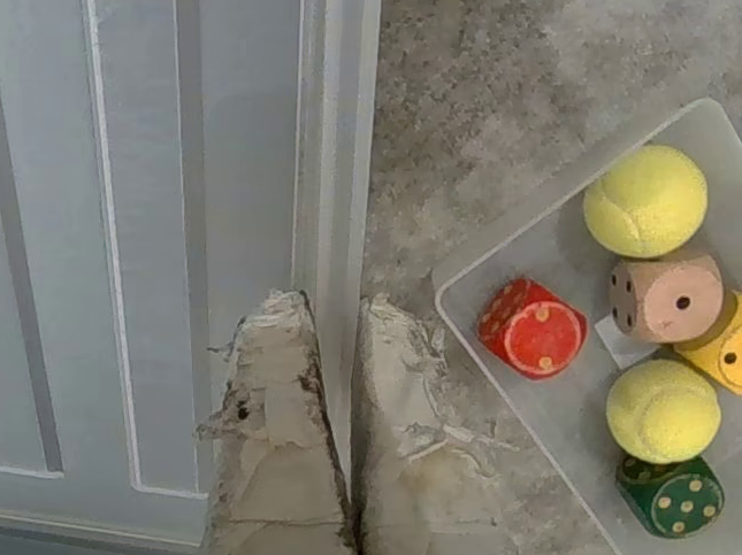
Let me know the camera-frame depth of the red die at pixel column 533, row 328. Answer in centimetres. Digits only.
43.7

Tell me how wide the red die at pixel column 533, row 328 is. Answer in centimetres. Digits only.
5.8

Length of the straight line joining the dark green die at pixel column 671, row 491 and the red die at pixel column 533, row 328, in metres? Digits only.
0.148

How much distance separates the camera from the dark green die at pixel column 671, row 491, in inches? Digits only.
18.6

